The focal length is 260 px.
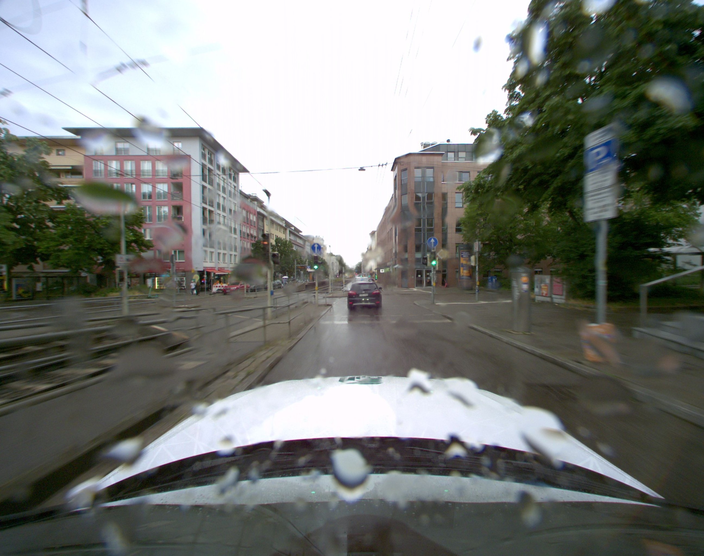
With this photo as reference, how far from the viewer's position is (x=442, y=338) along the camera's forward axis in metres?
6.57

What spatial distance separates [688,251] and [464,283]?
14963 millimetres

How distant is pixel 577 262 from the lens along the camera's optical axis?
11.6 meters

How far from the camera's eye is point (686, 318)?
5.32 meters

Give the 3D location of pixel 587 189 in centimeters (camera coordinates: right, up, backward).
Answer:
(396, 147, -452)

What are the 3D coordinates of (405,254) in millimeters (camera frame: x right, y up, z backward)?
(6532, 2956, -35481)

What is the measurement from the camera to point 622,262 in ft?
30.9

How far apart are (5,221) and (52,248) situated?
1074cm

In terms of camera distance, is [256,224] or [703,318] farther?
[256,224]

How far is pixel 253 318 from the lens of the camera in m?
11.4

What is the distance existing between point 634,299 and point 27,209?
155 feet

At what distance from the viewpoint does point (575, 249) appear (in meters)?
11.0

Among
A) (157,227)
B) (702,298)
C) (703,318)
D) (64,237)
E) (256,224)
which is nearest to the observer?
(703,318)

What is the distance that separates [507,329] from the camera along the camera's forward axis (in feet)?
22.6

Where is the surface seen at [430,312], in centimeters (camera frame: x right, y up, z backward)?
(335, -160, -1200)

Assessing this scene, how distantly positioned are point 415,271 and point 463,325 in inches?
1058

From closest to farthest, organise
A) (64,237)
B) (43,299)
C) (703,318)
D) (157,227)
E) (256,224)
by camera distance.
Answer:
1. (703,318)
2. (64,237)
3. (43,299)
4. (157,227)
5. (256,224)

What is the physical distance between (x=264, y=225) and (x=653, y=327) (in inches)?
2463

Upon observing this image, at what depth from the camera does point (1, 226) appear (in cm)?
1579

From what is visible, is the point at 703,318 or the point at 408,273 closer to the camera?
the point at 703,318

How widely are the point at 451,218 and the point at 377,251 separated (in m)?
38.0

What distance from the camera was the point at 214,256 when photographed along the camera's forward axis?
38.6 meters

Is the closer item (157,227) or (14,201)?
(14,201)
